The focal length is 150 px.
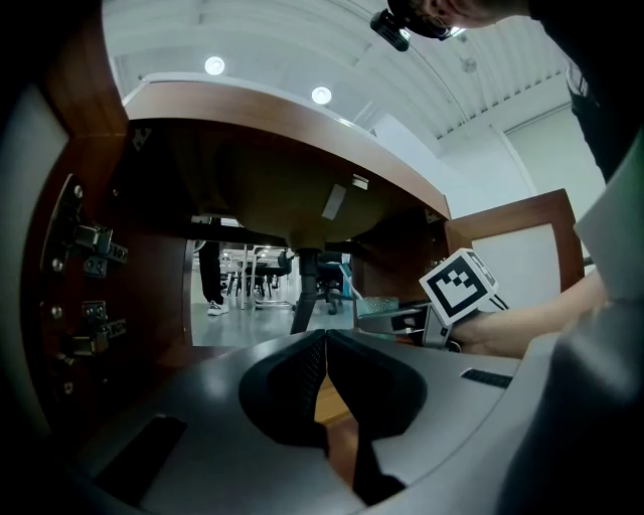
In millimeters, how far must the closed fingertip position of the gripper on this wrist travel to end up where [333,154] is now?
159

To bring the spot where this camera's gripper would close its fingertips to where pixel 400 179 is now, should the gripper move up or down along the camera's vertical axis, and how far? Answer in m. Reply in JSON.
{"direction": "up", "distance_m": 0.165}

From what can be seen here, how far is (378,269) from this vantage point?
1.601 feet

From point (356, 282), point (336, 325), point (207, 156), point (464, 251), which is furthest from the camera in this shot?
point (336, 325)

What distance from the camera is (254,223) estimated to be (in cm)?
28.3

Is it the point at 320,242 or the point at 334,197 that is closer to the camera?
the point at 334,197

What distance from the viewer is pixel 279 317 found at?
3.844ft

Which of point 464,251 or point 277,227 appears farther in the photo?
point 277,227

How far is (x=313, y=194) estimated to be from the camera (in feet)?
0.77

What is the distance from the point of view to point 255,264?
4.798 ft

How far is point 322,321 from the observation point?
105.6 cm

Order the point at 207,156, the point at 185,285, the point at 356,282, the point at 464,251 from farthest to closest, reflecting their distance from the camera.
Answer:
the point at 356,282 → the point at 185,285 → the point at 207,156 → the point at 464,251

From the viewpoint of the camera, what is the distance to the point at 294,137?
0.12 m

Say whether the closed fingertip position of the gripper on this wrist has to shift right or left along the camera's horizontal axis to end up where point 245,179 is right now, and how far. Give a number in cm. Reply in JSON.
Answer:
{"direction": "left", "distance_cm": 12.7}

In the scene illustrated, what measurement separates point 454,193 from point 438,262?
8.506ft

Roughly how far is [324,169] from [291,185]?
0.184 feet

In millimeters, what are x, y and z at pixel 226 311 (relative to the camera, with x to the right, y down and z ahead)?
(-847, 482, 1162)

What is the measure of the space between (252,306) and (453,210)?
312.7 cm

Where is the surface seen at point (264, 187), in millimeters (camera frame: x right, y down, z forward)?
(-91, -107, 213)

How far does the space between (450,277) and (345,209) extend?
19.9 centimetres

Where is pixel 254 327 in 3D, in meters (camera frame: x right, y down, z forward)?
(-0.449, 0.461, 0.884)

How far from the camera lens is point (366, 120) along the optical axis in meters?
3.42

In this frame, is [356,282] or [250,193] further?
[356,282]

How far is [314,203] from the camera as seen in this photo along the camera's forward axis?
0.808 feet

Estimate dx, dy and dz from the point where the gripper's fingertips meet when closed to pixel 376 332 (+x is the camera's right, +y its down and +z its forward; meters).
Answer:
(0.074, 0.064, 0.103)

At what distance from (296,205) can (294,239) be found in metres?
0.08

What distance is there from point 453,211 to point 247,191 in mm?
2814
